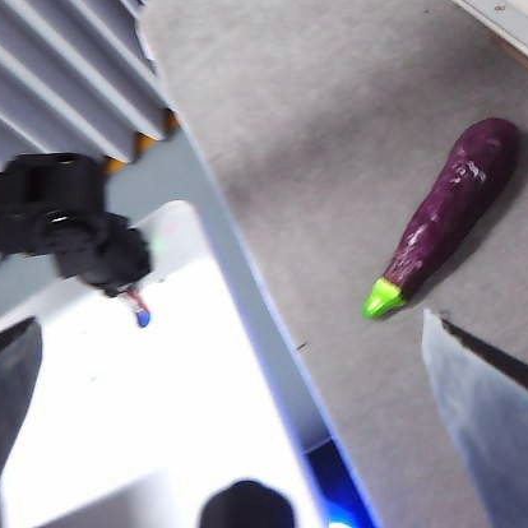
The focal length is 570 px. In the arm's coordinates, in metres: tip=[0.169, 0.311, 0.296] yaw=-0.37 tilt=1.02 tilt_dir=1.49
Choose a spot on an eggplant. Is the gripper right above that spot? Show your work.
Eggplant: pixel (449, 211)
Spot straight below the gripper: (431, 500)
Error right in the image ≈ 0.048 m
Error up in the image ≈ 0.173 m
Image right, in the arm's axes = (cos(yaw), sin(yaw)) = (cos(-0.37), sin(-0.37)) = (0.932, -0.362)
Image up, in the arm's axes = (-sin(yaw), cos(yaw)) = (0.362, 0.932)
Move = error right × image right + error up × image up = 0.048 × (0.932, -0.362) + 0.173 × (0.362, 0.932) = (0.107, 0.144) m
Goal = tip + move = (0.169, 0.311) + (0.107, 0.144) = (0.276, 0.455) m
Length of the move = √(0.107² + 0.144²) = 0.179 m
Lined up (within 0.02 m)? 0.179 ≥ 0.02, so no
